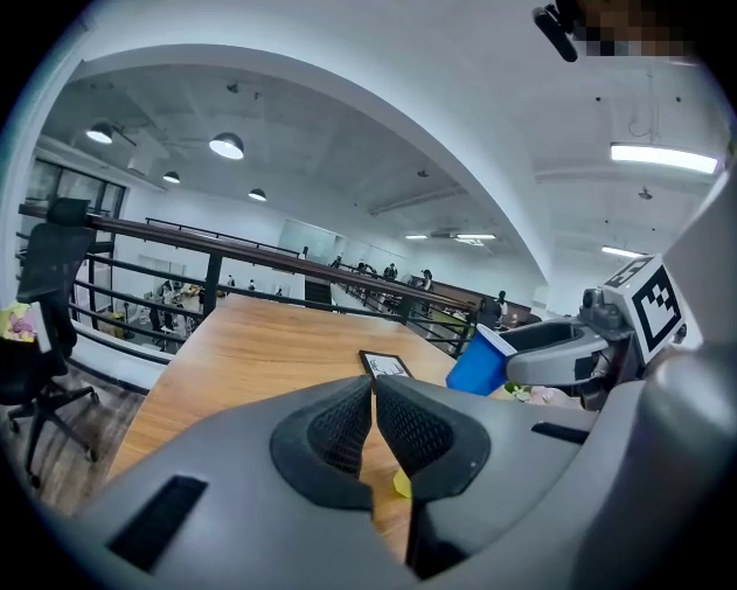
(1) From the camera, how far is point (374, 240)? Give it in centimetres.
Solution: It's 626.2 centimetres away.
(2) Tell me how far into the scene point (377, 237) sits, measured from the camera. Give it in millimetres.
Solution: Looks like 6295 millimetres.
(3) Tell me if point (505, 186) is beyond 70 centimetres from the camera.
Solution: Yes.
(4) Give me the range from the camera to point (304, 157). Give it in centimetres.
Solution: About 372.2 centimetres.
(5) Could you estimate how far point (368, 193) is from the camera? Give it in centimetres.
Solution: Around 507.8 centimetres.
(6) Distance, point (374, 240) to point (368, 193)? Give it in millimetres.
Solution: Around 1692 millimetres.
